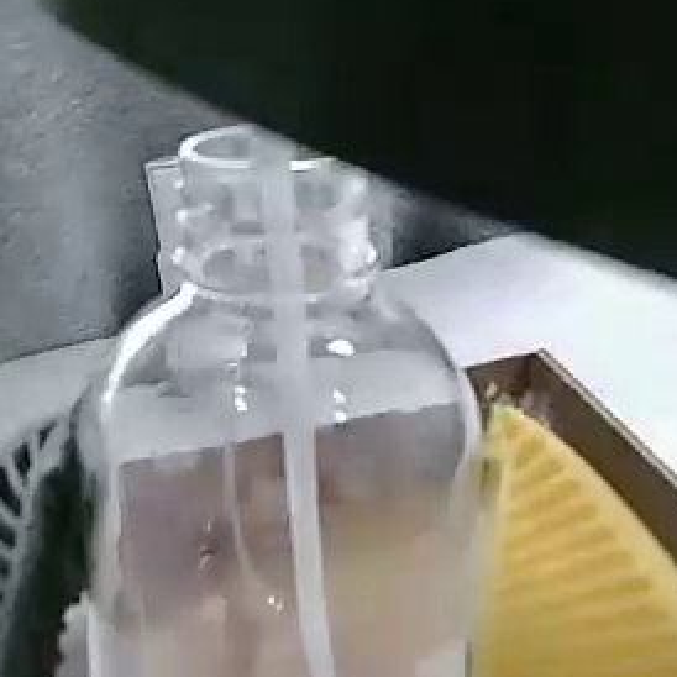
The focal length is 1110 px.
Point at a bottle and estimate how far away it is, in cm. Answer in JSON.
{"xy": [280, 428], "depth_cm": 10.6}
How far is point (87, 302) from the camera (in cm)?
56.3
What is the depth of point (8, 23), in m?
0.487
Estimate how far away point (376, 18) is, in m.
0.066
